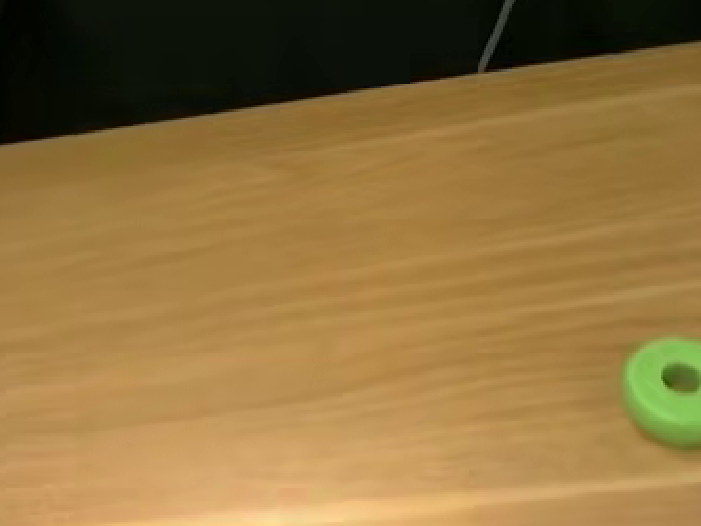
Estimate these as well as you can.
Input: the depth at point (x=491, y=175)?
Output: 20.8 in
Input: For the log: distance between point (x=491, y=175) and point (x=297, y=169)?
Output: 5.3 in
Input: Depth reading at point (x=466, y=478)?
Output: 14.8 in
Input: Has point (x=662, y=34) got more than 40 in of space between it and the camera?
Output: nope
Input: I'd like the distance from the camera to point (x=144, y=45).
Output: 26.7 in
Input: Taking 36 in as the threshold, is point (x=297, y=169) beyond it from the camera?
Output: nope
